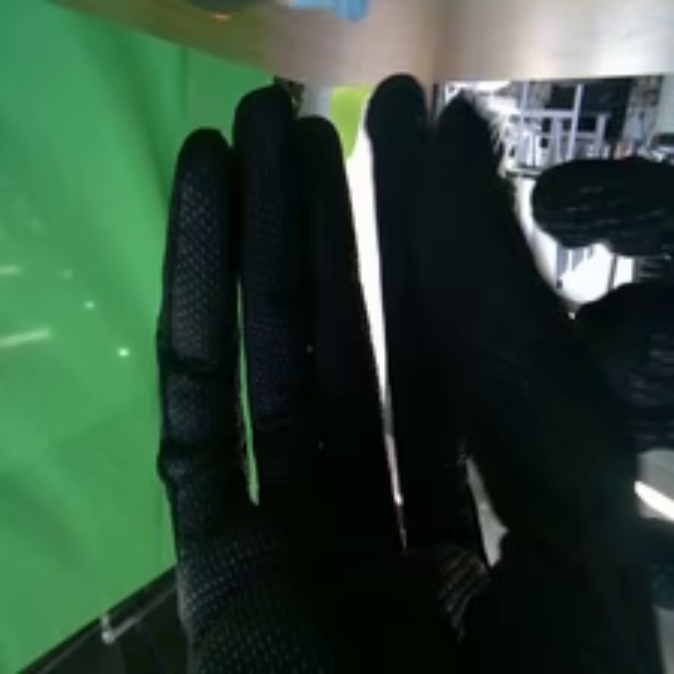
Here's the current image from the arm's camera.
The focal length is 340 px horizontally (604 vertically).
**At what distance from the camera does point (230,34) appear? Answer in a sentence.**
From the viewpoint of this photo, point (230,34) is 31.9 centimeters away.

